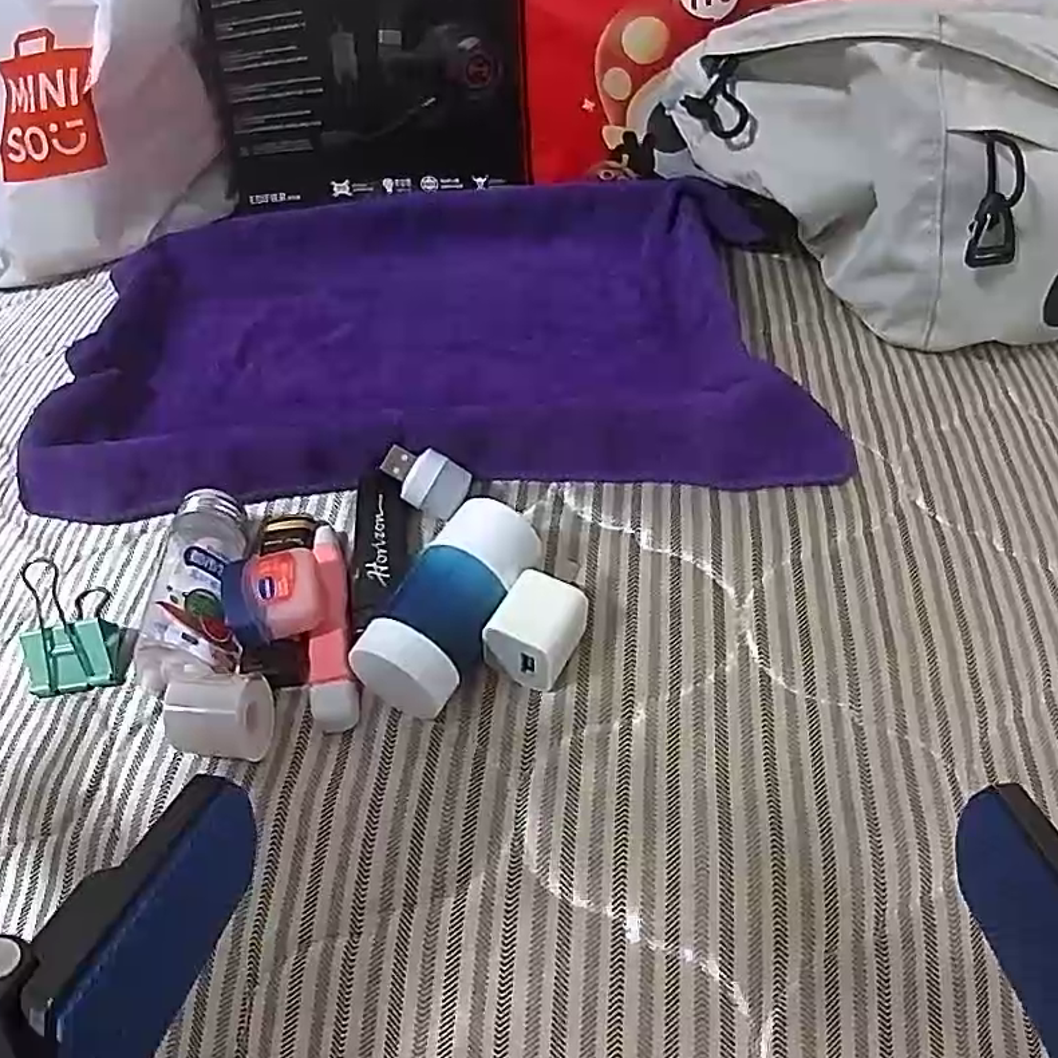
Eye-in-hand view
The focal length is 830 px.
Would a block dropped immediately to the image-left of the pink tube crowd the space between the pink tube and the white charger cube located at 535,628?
No
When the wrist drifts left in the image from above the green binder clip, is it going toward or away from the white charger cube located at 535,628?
Away from
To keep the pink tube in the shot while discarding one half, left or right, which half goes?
Right
